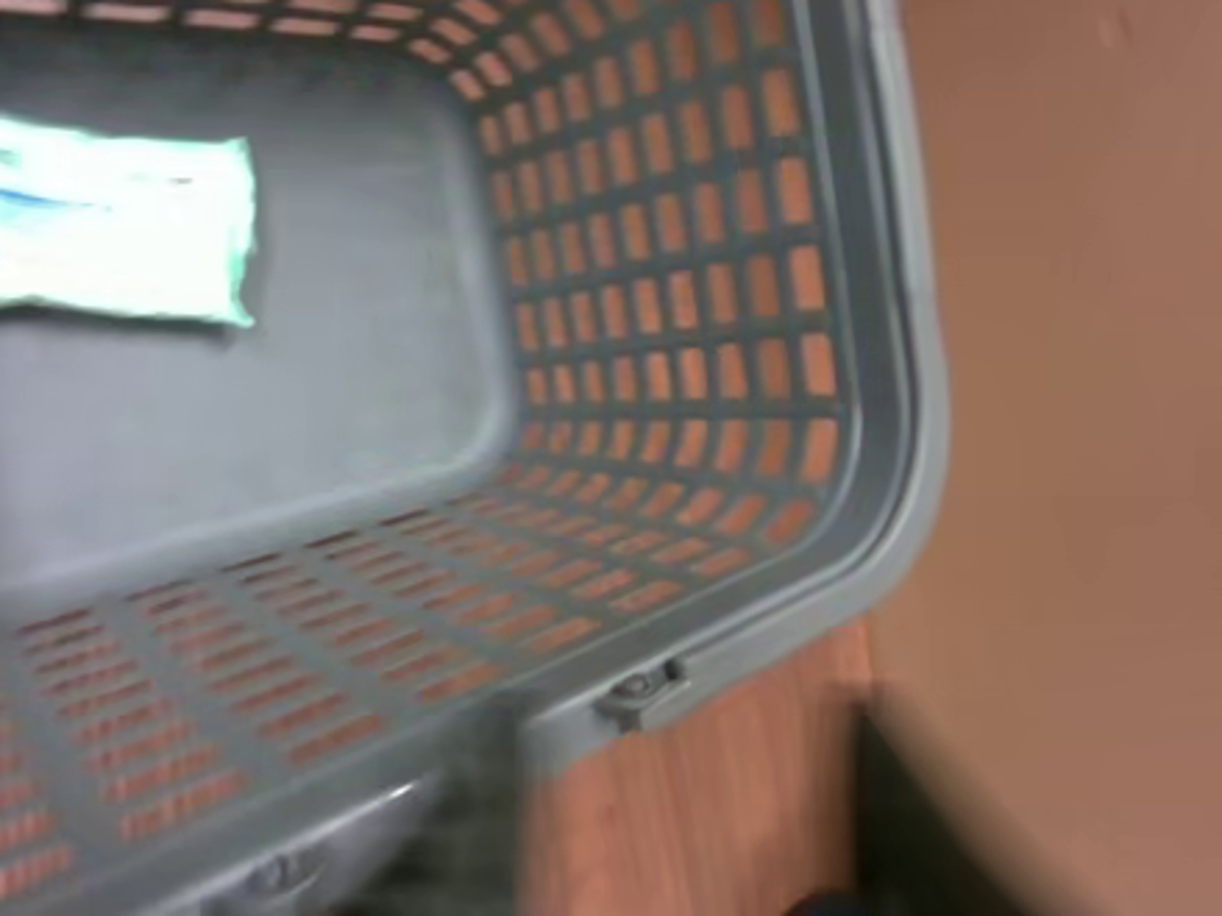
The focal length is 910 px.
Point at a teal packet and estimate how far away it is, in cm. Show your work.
Location: (68, 218)
Edge pixels: (57, 303), (62, 128)
Apparent size = sqrt((62 - 57)^2 + (303 - 128)^2) = 175 px
True size: about 7.2 cm
Depth = focal length * true size / apparent size = 910 * 7.2 / 175 = 37.4 cm
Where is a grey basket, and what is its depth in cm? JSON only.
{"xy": [544, 471], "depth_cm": 45.6}
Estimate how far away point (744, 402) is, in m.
0.398
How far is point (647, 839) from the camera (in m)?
0.601
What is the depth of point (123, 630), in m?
0.323
